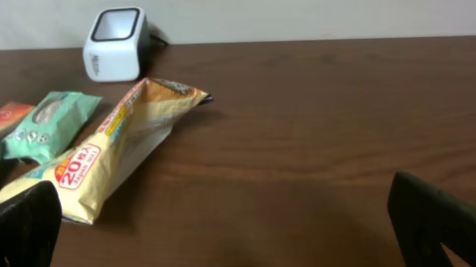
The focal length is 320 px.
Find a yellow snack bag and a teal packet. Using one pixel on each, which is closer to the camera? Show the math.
Yellow snack bag: at (92, 169), depth ≈ 24.8 cm
Teal packet: at (38, 140), depth ≈ 35.5 cm
Depths: 24.8 < 35.5
Closer to the camera: yellow snack bag
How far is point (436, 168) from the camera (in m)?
0.309
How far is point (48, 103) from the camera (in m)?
0.397
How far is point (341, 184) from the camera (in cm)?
30.4
